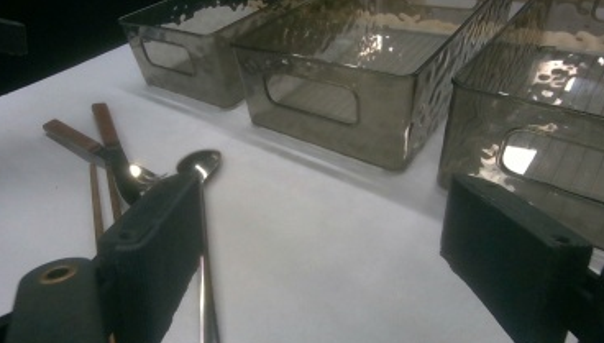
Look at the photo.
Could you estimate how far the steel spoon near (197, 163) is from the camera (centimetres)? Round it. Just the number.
29
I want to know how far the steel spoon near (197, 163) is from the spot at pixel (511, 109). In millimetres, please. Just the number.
223
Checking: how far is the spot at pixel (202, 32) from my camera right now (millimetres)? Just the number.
473
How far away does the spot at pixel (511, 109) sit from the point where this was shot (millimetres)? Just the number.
177
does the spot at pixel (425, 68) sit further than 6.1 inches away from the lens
Yep
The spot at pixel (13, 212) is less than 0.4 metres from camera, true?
Yep
